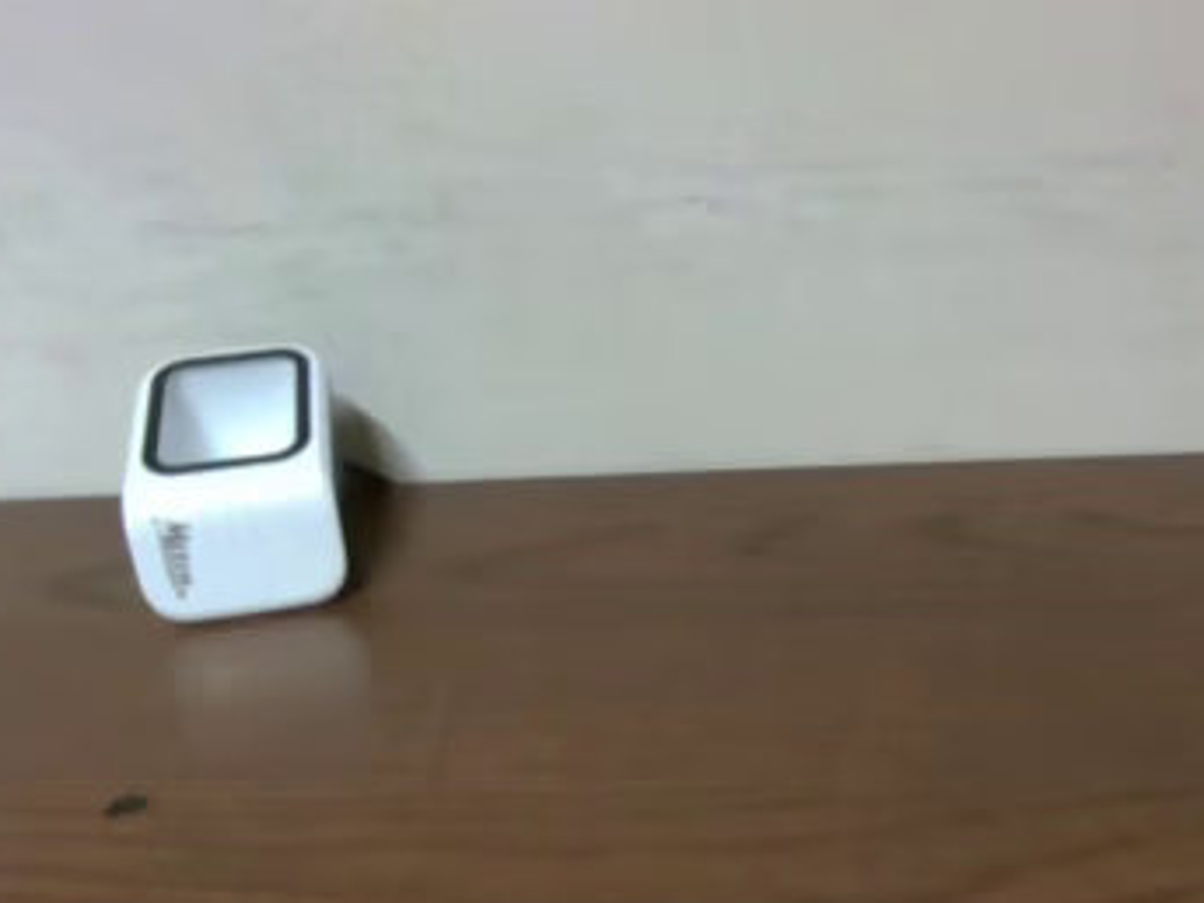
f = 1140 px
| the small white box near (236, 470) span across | 8.6 centimeters |
